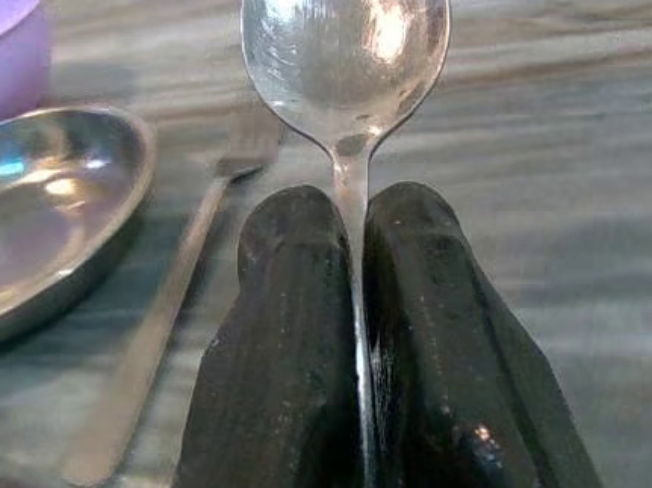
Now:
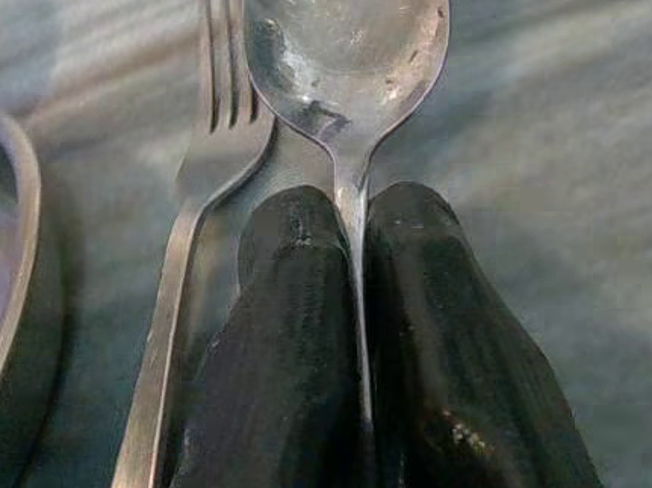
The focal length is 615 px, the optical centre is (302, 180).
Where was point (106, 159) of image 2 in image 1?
[168, 153]
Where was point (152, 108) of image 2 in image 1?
[199, 135]
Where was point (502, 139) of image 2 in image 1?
[371, 173]
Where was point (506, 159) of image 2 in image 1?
[370, 180]
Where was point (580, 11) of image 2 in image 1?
[418, 133]
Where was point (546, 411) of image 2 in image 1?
on the gripper
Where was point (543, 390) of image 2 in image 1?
on the gripper
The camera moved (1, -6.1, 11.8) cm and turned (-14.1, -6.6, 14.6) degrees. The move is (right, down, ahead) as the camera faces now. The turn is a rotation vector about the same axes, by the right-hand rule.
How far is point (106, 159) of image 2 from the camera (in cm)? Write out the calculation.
In image 1: (168, 153)
Lens distortion: small
Corrected for the turn = (168, 153) rotated by (14.1, 6.6, -14.6) degrees = (215, 27)
Shift in y = 27 - 159 = -132 px
Pixels from centre = 27 - 180 = -153 px
Depth = (focal length * move down - pixels from centre * move ahead) / shift = (615 * (-6.1) - (-153) * 11.8) / (-132) = (-3751.5 - (-1805.4)) / (-132) = -1946.1 / (-132) = 14.7 cm
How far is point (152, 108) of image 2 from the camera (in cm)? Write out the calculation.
In image 1: (199, 135)
Lens distortion: small
Corrected for the turn = (199, 135) rotated by (14.1, 6.6, -14.6) degrees = (239, 0)
Shift in y = 0 - 108 = -108 px
Pixels from centre = 0 - 180 = -180 px
Depth = (focal length * move down - pixels from centre * move ahead) / shift = (615 * (-6.1) - (-180) * 11.8) / (-108) = (-3751.5 - (-2124)) / (-108) = -1627.5 / (-108) = 15.1 cm
